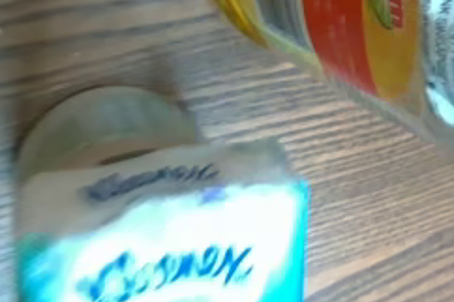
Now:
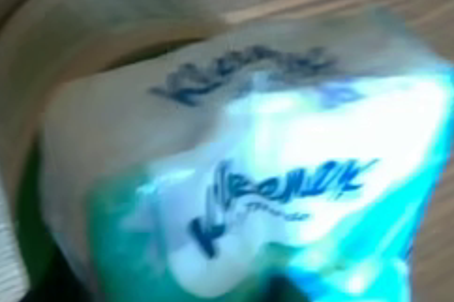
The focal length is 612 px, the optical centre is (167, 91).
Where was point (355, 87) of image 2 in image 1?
[227, 190]
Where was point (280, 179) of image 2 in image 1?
[175, 259]
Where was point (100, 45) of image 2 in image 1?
[94, 150]
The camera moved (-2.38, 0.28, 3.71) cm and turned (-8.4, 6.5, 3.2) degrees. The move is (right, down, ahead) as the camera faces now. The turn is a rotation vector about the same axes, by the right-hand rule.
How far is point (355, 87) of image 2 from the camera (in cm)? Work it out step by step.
Match in image 1: (227, 190)
Lens distortion: small
Without the rotation = (227, 190) rotated by (8.4, -6.5, -3.2) degrees = (160, 98)
Disparity in x = 160 − 355 = -195 px
Pixels from centre = 160 − 167 = -7 px
Depth = (focal length × move right − pixels from centre × move ahead) ÷ disparity = (612 × (-2.38) − (-7) × 3.71) ÷ (-195) = (-1456.56 − (-25.97)) ÷ (-195) = -1430.59 ÷ (-195) = 7.3 cm
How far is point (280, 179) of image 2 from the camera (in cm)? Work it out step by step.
Match in image 1: (175, 259)
Lens distortion: small
Without the rotation = (175, 259) rotated by (8.4, -6.5, -3.2) degrees = (113, 167)
Disparity in x = 113 − 280 = -167 px
Pixels from centre = 113 − 167 = -54 px
Depth = (focal length × move right − pixels from centre × move ahead) ÷ disparity = (612 × (-2.38) − (-54) × 3.71) ÷ (-167) = (-1456.56 − (-200.34)) ÷ (-167) = -1256.22 ÷ (-167) = 7.5 cm
